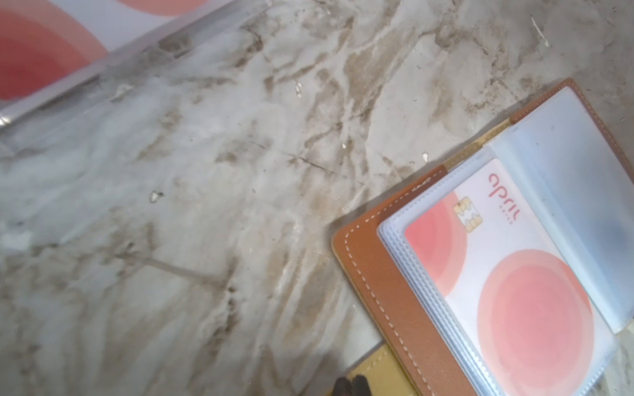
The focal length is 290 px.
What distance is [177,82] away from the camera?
116 millimetres

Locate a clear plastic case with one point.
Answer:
(73,14)

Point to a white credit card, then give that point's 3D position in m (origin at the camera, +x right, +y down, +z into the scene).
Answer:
(526, 317), at (0.079, 0.042, 0.099)

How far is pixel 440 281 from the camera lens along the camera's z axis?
9.9 centimetres

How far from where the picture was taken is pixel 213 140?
0.112m

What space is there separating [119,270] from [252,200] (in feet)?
0.144

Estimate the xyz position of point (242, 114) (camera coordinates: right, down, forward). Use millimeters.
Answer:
(-27, -28, 117)

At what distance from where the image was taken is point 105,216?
0.327 ft

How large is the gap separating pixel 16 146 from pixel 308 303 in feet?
0.325

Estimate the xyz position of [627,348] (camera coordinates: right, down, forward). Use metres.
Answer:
(0.145, 0.065, 0.115)

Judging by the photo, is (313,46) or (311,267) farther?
(313,46)

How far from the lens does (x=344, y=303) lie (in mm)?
102

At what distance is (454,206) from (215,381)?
9.9 cm

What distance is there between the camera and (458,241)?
10.4 cm

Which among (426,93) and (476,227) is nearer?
(476,227)

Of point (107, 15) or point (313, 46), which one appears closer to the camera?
point (107, 15)

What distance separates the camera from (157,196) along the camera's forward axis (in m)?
0.104

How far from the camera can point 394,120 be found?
12.8cm

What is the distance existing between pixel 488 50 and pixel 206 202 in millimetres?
151
